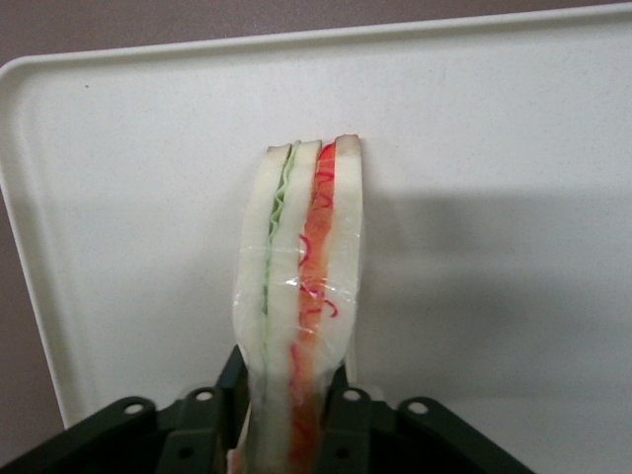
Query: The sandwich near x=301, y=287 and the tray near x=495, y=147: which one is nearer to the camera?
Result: the sandwich
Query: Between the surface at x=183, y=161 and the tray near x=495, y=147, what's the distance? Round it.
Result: 16 centimeters
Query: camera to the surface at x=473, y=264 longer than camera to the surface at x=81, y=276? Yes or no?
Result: no
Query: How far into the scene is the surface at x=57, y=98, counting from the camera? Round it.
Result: 20 centimeters
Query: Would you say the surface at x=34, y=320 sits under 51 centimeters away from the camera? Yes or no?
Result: yes
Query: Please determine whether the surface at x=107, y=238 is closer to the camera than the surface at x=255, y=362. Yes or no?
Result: no
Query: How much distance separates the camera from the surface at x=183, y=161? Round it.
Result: 20 centimeters
